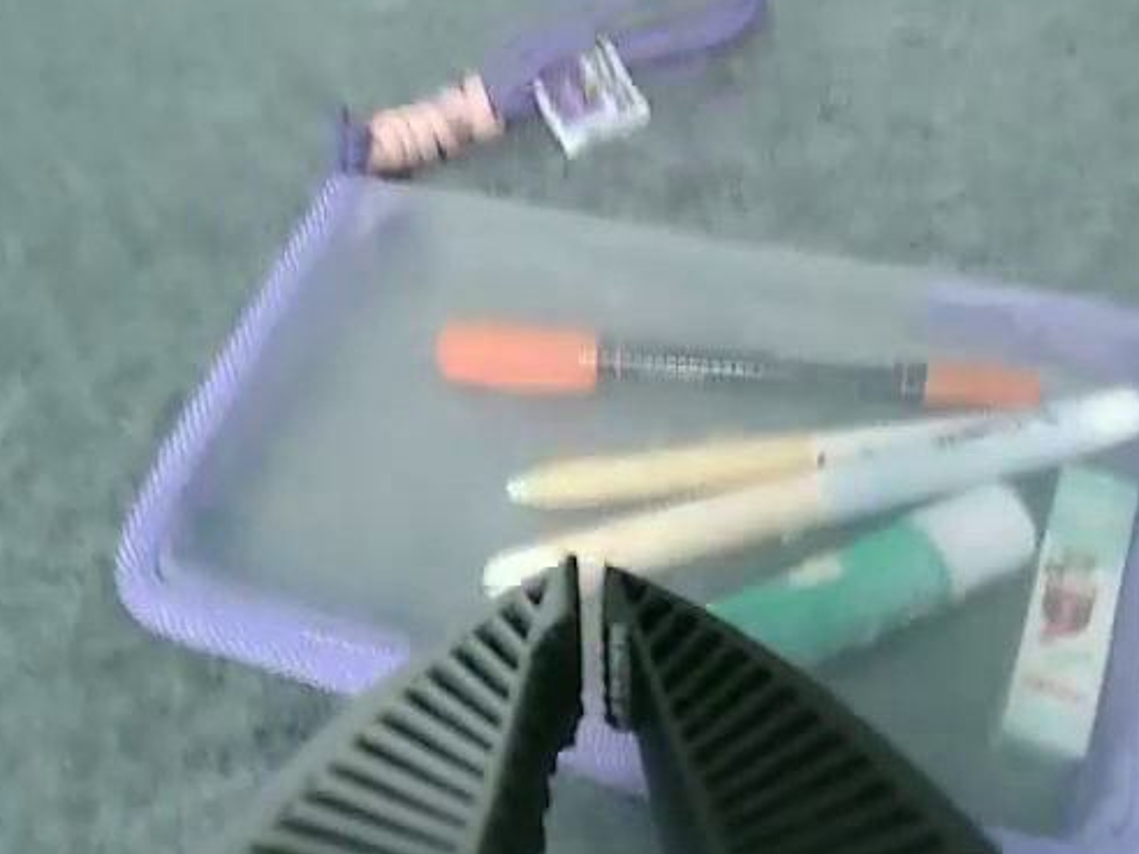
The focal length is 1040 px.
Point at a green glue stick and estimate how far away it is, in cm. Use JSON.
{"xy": [913, 568], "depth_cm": 20.9}
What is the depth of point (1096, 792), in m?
0.204
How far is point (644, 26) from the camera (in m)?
0.333
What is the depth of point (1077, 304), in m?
0.267
